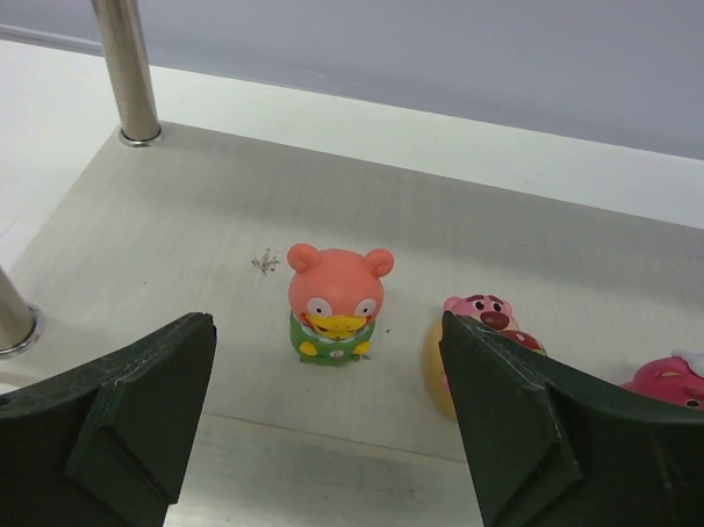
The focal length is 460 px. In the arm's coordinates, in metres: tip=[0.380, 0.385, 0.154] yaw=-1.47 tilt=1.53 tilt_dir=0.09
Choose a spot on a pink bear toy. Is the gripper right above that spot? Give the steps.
Pink bear toy: at (672, 378)
Going straight down, the gripper lands at: (302, 396)
Offset right in the picture ≈ 0.151 m
Offset up in the picture ≈ -0.004 m
Picture right, in the arm's axes = (cos(yaw), sin(yaw)) = (cos(-1.47), sin(-1.47)) = (0.101, -0.995)
Picture up, in the arm's axes = (-sin(yaw), cos(yaw)) = (0.995, 0.101)
Move = offset right · picture right + offset up · picture up = 0.151 · (0.101, -0.995) + (-0.004) · (0.995, 0.101) = (0.011, -0.151) m
Target = tip + move = (0.380, 0.385) + (0.011, -0.151) = (0.391, 0.234) m
Length of the move = √(0.011² + (-0.151)²) = 0.151 m
Lined up (within 0.02 m)? 0.151 ≥ 0.02, so no
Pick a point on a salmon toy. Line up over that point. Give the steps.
Salmon toy: at (336, 291)
Going straight down, the gripper lands at: (302, 396)
Offset right in the picture ≈ 0.009 m
Offset up in the picture ≈ 0.022 m
Picture right, in the arm's axes = (cos(yaw), sin(yaw)) = (cos(-1.47), sin(-1.47)) = (0.101, -0.995)
Picture up, in the arm's axes = (-sin(yaw), cos(yaw)) = (0.995, 0.101)
Move = offset right · picture right + offset up · picture up = 0.009 · (0.101, -0.995) + 0.022 · (0.995, 0.101) = (0.023, -0.007) m
Target = tip + move = (0.380, 0.385) + (0.023, -0.007) = (0.403, 0.378) m
Length of the move = √(0.023² + (-0.007)²) = 0.024 m
Lined up before moving (within 0.02 m)? 0.024 ≥ 0.02, so no
